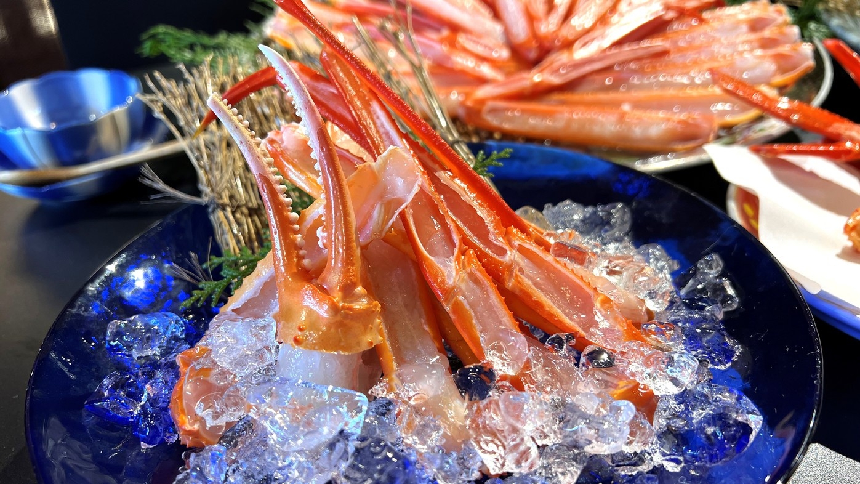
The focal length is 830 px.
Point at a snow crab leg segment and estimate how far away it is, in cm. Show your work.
Position in the image: (442, 246)
Edges: (333, 58), (514, 372)
Size in pixels = sqrt((514 - 333)^2 + (372 - 58)^2) = 362 px
Physical size ≈ 14.1 cm
Distance = focal length * physical size / size in pixels = 830 * 14.1 / 362 = 32.3 cm
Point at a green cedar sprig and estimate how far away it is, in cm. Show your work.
Position in the image: (228, 274)
Edges: (183, 308), (270, 240)
Size in pixels = sqrt((270 - 183)^2 + (308 - 240)^2) = 110 px
Physical size ≈ 5.2 cm
Distance = focal length * physical size / size in pixels = 830 * 5.2 / 110 = 39.2 cm
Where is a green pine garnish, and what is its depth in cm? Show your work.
Position in the image: (196, 44)
Edges: (141, 43), (257, 45)
Size in pixels = sqrt((257 - 141)^2 + (45 - 43)^2) = 116 px
Physical size ≈ 9.9 cm
Distance = focal length * physical size / size in pixels = 830 * 9.9 / 116 = 70.8 cm
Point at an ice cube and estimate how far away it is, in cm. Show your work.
Position in the image: (305, 412)
Edges: (250, 408), (364, 416)
Size in pixels = sqrt((364 - 250)^2 + (416 - 408)^2) = 114 px
Physical size ≈ 4.0 cm
Distance = focal length * physical size / size in pixels = 830 * 4.0 / 114 = 29.1 cm
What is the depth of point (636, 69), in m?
0.614
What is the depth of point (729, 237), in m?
0.380
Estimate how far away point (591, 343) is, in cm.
33.3
